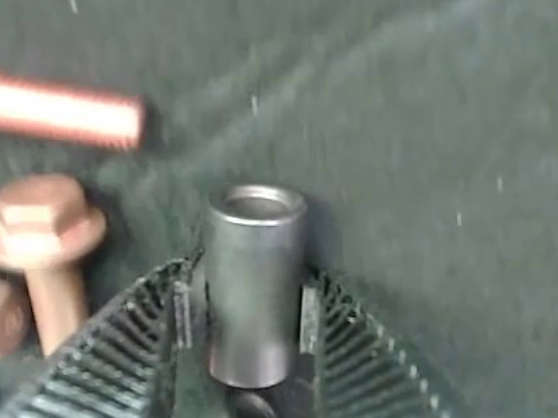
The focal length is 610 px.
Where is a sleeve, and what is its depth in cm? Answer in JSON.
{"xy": [256, 243], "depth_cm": 11.8}
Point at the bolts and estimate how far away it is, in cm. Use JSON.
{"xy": [39, 230], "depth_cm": 13.9}
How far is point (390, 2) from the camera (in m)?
0.125
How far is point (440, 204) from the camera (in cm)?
13.9
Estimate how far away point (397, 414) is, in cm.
8.9
